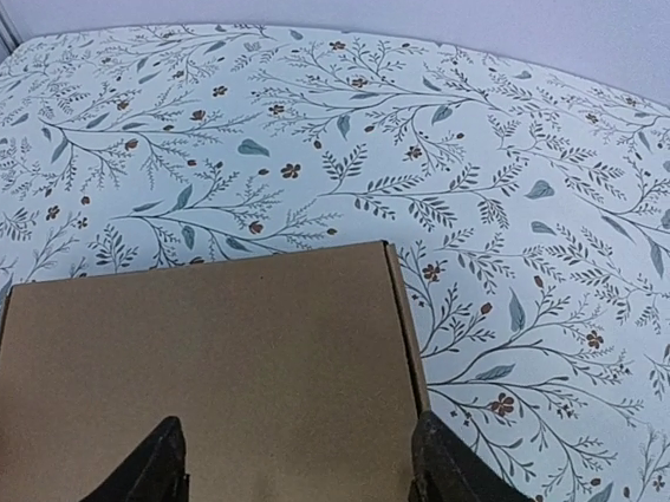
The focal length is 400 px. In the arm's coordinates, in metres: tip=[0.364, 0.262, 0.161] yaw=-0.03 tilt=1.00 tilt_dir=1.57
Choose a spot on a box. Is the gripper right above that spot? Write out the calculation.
Box: at (283, 359)
Spot straight below the gripper: (308, 445)
Offset right in the picture ≈ -0.011 m
Offset up in the picture ≈ 0.045 m
Picture right, in the arm's axes = (cos(yaw), sin(yaw)) = (cos(-0.03), sin(-0.03)) = (1.000, -0.030)
Picture up, in the arm's axes = (-sin(yaw), cos(yaw)) = (0.030, 1.000)
Move = offset right · picture right + offset up · picture up = -0.011 · (1.000, -0.030) + 0.045 · (0.030, 1.000) = (-0.010, 0.045) m
New position = tip + move = (0.364, 0.262) + (-0.010, 0.045) = (0.354, 0.307) m
Distance to move = √((-0.010)² + 0.045²) = 0.046 m
Lined up (within 0.02 m)? 0.046 ≥ 0.02, so no
